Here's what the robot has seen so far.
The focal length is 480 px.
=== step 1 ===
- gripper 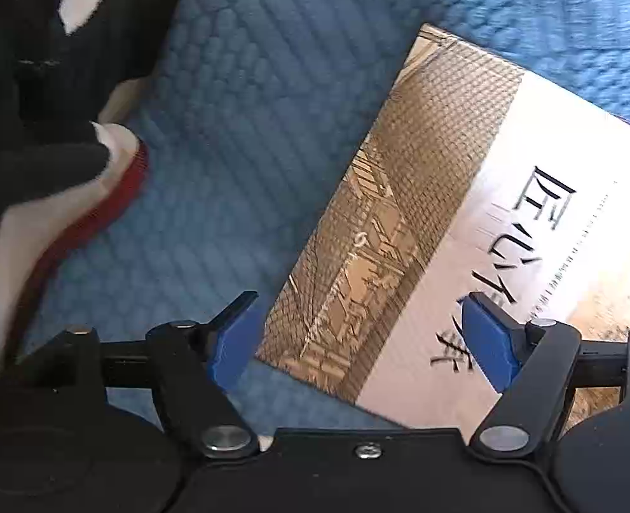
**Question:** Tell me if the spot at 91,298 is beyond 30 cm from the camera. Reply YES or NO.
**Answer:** NO

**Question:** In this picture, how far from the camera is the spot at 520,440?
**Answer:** Approximately 5.9 cm

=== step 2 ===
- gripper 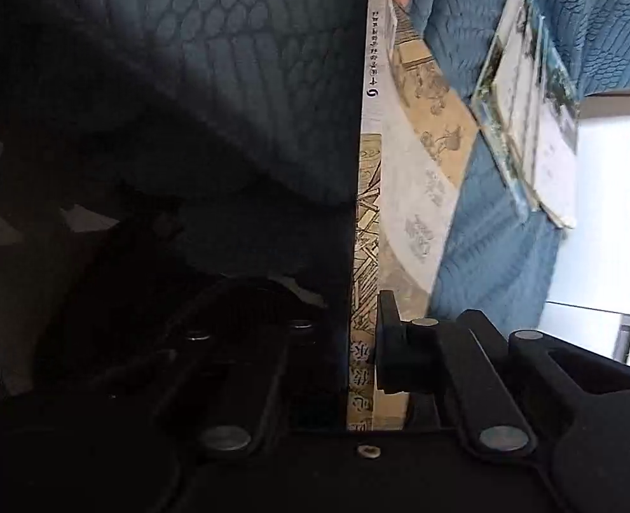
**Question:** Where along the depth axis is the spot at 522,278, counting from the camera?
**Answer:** Approximately 45.7 cm

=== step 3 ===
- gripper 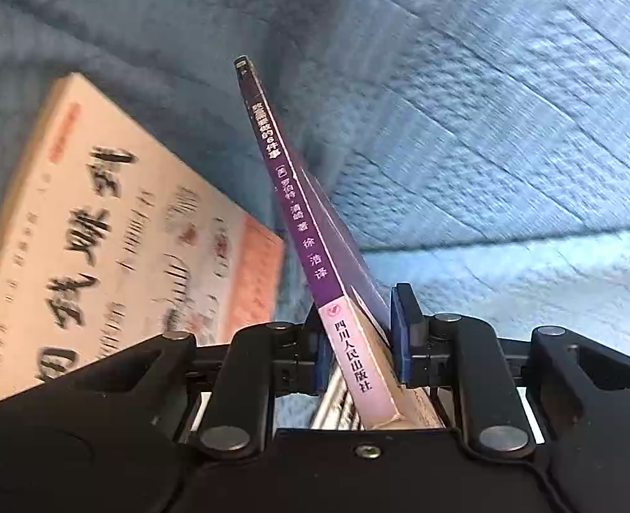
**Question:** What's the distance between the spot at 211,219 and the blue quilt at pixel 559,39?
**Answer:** Approximately 22.5 cm

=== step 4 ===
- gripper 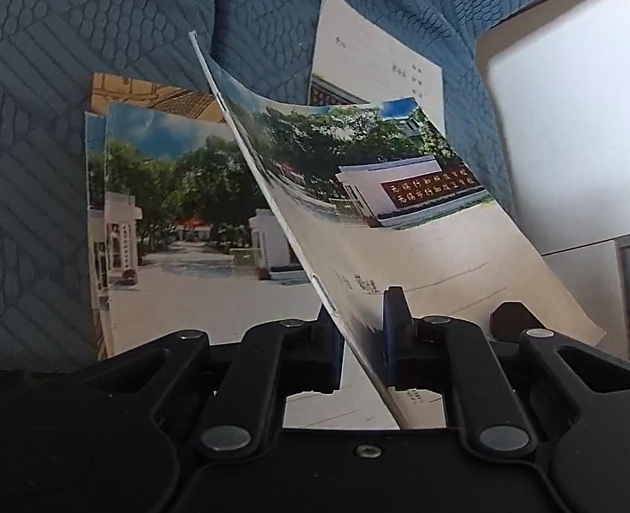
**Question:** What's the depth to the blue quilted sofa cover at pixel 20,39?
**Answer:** Approximately 22.1 cm

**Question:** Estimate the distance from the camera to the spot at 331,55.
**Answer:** Approximately 38.5 cm

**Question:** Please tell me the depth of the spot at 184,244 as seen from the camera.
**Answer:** Approximately 23.5 cm

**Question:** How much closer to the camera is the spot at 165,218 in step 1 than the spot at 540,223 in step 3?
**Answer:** 15.6 cm

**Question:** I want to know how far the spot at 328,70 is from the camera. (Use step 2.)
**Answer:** Approximately 22.2 cm

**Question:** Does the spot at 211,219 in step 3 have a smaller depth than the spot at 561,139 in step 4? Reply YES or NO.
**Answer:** YES

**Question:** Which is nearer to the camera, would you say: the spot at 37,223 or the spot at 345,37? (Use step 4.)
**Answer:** The spot at 37,223

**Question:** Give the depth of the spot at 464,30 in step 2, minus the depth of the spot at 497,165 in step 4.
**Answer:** -20.1 cm

